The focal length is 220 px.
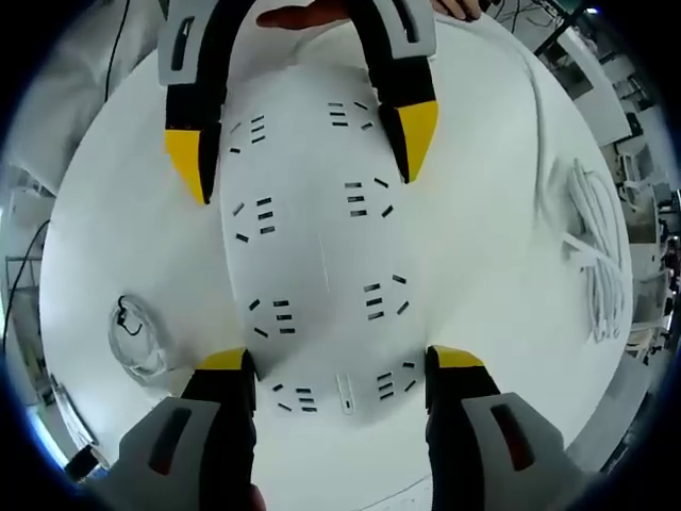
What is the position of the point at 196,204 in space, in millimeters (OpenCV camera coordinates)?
(-93, -32, 122)

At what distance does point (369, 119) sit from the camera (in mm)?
104

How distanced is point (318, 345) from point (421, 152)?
0.351 feet

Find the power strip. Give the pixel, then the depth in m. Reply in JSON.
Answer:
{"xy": [319, 245], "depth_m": 0.097}

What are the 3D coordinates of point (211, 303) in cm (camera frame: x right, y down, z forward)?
(-8.1, 3.1, 12.2)

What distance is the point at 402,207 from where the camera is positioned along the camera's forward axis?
0.346ft

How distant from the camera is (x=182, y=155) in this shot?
0.080 m

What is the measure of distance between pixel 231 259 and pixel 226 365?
0.050m

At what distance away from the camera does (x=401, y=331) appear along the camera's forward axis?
0.100 m

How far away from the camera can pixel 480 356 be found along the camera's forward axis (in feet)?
0.427

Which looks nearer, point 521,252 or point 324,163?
point 324,163

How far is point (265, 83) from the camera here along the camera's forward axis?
3.75 inches

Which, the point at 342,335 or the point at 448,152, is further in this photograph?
the point at 448,152

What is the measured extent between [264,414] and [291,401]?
56 mm

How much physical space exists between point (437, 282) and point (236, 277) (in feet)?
0.374

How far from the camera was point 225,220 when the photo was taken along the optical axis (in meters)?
0.100

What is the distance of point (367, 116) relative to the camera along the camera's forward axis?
10.3cm
